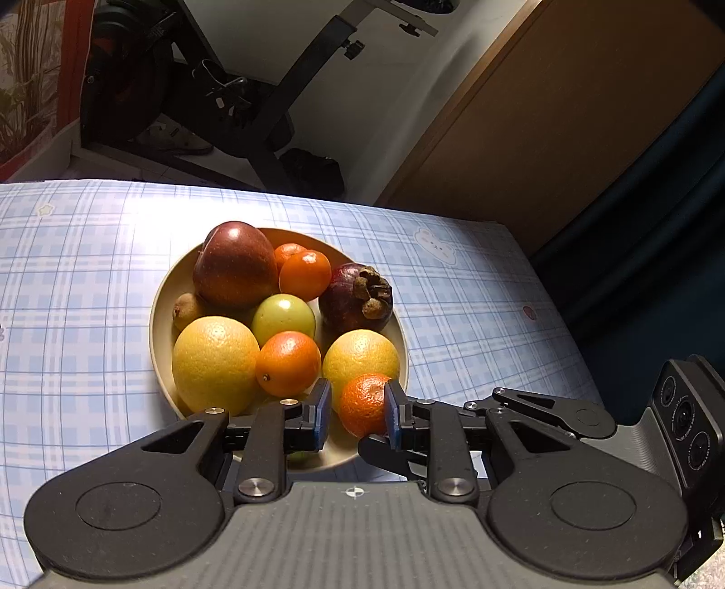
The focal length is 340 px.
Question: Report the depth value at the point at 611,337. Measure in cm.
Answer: 48.9 cm

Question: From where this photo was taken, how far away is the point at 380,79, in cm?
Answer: 84.2 cm

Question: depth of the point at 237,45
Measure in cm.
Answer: 72.6 cm

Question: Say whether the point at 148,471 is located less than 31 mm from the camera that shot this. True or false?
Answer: False

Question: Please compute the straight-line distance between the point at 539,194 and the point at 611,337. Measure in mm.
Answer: 285 mm

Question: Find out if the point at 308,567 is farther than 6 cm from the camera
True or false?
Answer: False

